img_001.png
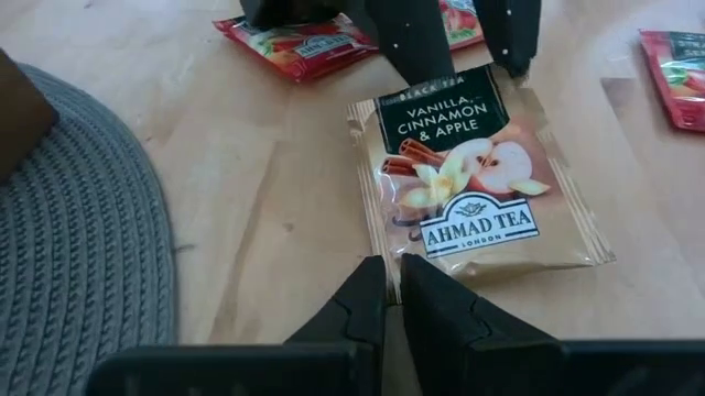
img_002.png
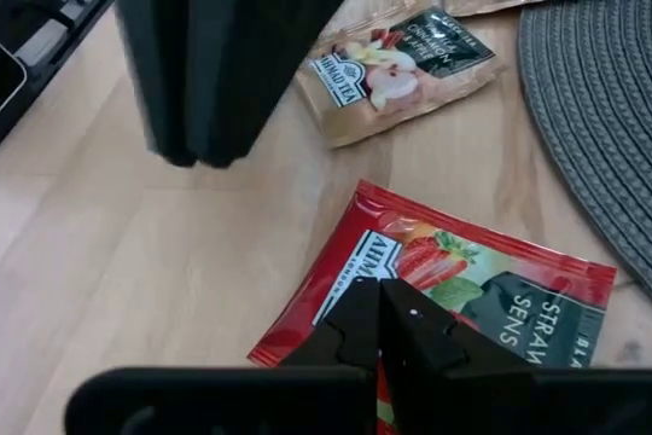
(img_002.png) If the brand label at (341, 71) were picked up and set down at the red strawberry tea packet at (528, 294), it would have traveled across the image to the right.
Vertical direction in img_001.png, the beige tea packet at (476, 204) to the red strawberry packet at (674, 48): up.
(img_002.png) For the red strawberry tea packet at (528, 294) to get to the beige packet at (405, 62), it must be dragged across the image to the left.
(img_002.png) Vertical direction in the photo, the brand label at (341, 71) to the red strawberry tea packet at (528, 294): down.
